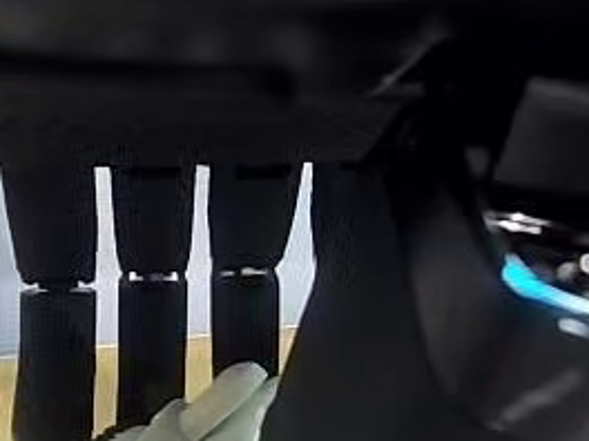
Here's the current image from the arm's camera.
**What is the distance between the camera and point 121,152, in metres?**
It's 0.079 m away.

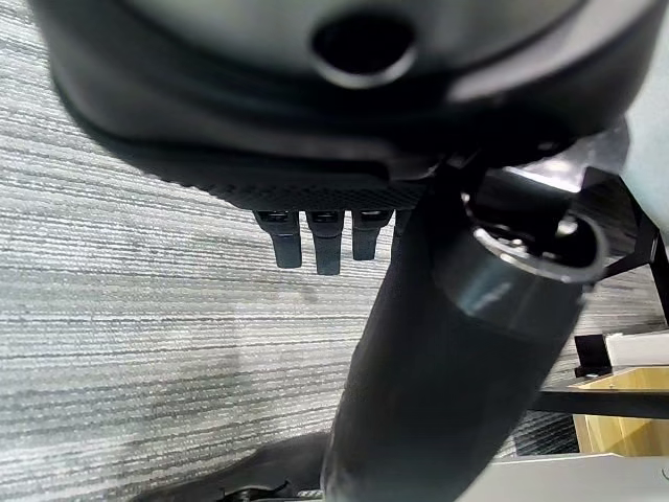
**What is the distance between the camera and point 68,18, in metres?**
It's 0.039 m away.

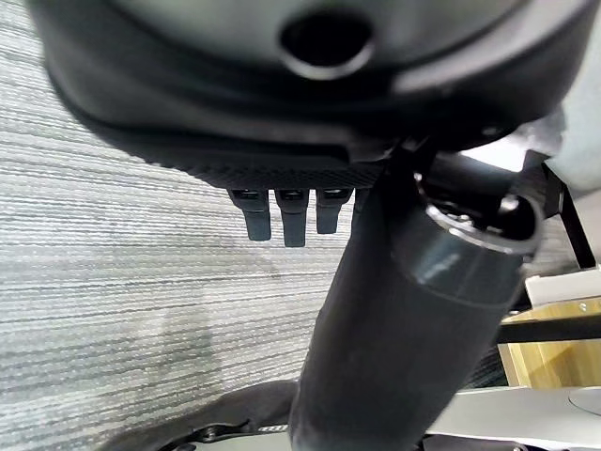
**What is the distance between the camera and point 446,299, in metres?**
It's 0.053 m away.

